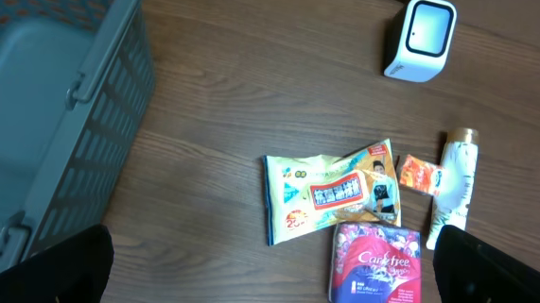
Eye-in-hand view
In the picture, would the grey basket at [60, 65] be moved right or left to get to the small orange packet? -> right
is the small orange packet less than 9.3 cm across
(Y/N) -> Y
To put the small orange packet at the grey basket at [60, 65], which way in the frame must it move? Answer with up or down. -> up
